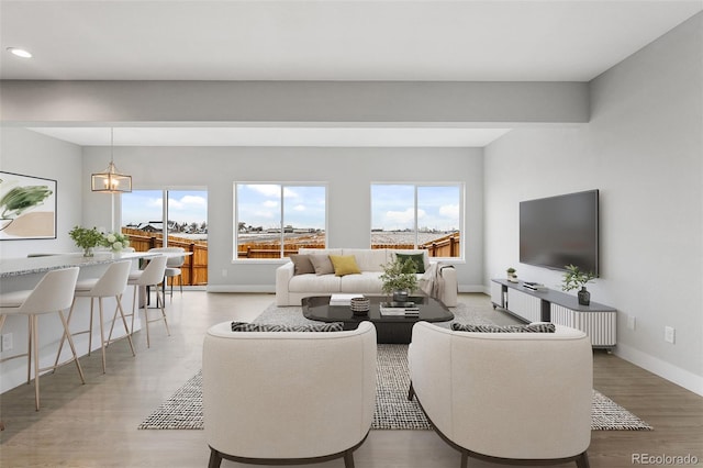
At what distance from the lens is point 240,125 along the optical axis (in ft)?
13.1

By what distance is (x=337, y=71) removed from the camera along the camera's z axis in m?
3.56

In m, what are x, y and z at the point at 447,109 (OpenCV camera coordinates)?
(1.00, -1.30, 3.79)

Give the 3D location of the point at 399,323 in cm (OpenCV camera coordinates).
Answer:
(47, 88, 356)

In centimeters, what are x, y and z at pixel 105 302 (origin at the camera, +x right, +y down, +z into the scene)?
(-253, 71, 375)

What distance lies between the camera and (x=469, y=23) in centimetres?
271

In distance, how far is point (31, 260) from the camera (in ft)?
10.4

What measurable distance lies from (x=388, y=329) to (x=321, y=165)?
4.05m

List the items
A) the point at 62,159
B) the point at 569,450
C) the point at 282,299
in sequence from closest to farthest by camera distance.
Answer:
the point at 569,450 < the point at 282,299 < the point at 62,159

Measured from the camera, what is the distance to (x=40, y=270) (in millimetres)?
2559

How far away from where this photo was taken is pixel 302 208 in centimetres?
703

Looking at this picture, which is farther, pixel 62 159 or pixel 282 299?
pixel 62 159

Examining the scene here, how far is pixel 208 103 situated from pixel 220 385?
311 cm

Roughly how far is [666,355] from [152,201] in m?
7.75

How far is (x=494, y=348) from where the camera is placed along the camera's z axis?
1570mm

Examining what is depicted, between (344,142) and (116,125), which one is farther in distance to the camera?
(344,142)

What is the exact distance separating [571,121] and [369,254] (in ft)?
10.9

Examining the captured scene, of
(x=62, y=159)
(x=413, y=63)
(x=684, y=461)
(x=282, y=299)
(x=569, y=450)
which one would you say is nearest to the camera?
(x=569, y=450)

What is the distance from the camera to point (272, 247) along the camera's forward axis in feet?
23.4

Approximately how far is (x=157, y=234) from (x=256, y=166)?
2.36 meters

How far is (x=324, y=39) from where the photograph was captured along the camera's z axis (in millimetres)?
2945

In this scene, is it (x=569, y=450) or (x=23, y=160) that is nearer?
(x=569, y=450)

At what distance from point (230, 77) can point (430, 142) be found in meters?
3.82
